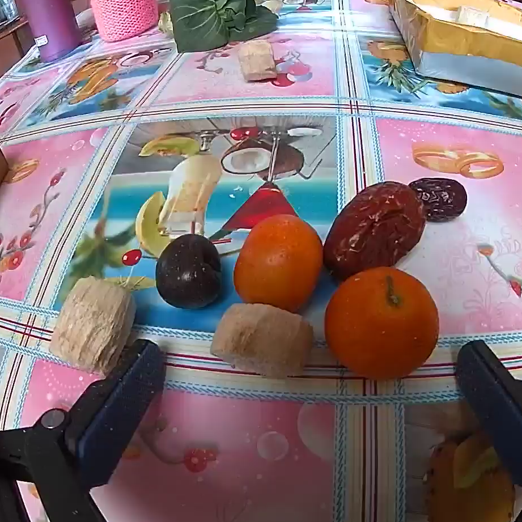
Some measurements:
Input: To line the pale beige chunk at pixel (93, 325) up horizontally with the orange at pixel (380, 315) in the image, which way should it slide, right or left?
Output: Right.
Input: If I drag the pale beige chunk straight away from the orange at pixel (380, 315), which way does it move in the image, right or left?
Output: Left.
